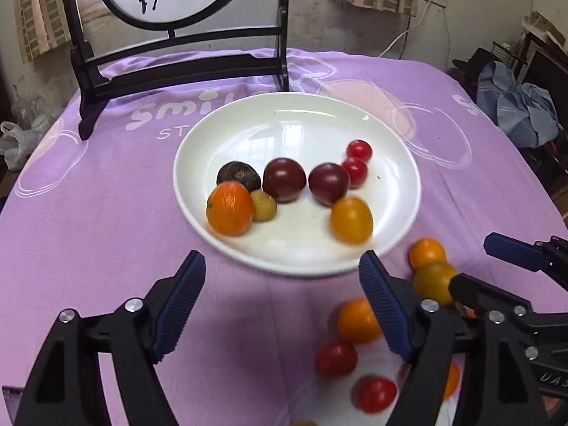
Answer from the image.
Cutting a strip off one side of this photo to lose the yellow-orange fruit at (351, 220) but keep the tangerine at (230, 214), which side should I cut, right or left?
right
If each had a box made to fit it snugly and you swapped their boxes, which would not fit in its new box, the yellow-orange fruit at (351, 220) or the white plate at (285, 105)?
the white plate
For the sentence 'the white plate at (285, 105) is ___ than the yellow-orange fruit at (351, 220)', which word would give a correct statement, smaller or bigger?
bigger
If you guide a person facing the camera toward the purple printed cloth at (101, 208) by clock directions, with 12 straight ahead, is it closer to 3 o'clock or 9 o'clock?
3 o'clock
